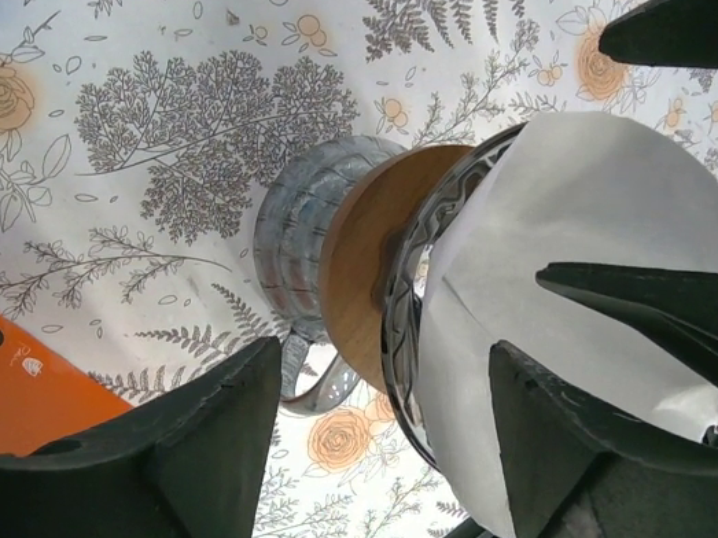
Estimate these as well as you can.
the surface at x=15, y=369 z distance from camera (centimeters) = 22.9
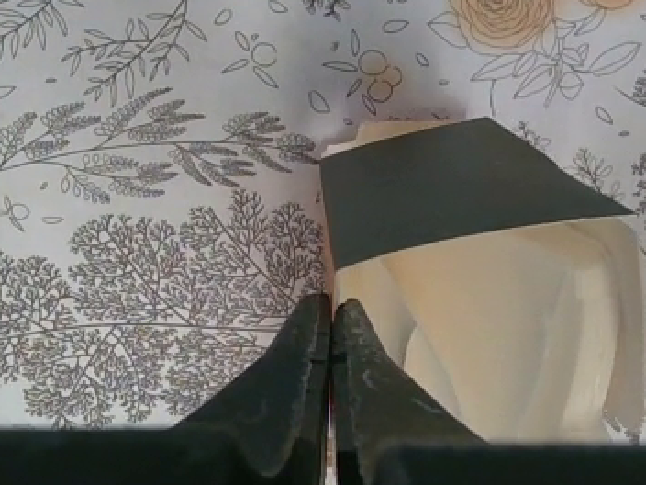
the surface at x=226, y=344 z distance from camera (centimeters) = 26.5
